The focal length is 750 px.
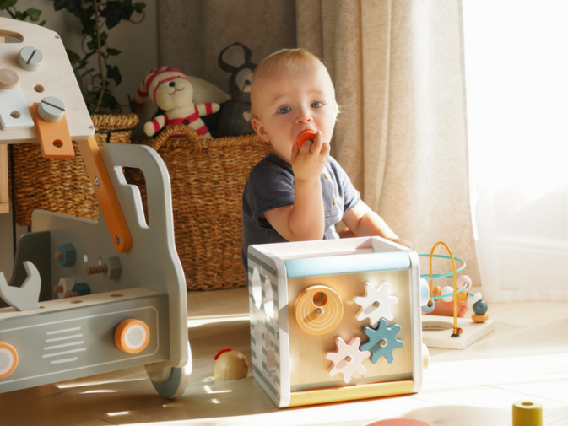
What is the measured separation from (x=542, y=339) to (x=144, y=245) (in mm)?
712

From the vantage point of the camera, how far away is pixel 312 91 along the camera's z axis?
4.27ft

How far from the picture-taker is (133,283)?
1131 millimetres

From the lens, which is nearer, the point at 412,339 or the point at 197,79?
the point at 412,339

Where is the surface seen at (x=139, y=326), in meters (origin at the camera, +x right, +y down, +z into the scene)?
(-0.20, 0.15, 1.02)

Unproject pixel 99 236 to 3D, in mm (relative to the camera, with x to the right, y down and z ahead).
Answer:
(-303, 39, 1221)

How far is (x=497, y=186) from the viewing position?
1.63 m

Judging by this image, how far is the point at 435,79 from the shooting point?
5.48ft

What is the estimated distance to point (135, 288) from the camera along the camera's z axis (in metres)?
1.11

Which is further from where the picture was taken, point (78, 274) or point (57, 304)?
point (78, 274)

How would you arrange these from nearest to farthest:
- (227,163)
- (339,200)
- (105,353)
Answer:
1. (105,353)
2. (339,200)
3. (227,163)

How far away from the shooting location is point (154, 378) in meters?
1.09

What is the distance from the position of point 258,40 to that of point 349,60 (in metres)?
0.38

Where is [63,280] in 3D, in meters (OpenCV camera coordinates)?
(-0.37, 0.12, 1.26)

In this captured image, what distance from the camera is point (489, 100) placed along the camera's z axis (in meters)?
1.61

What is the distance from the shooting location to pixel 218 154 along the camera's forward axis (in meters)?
1.77

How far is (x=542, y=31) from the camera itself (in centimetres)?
151

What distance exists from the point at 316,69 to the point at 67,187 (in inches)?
28.9

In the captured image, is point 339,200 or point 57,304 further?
point 339,200

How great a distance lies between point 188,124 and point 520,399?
103 centimetres

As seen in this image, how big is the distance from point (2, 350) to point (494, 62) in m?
1.14

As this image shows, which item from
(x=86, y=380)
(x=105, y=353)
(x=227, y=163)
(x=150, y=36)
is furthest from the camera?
(x=150, y=36)

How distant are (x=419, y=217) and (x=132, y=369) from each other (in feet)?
2.51
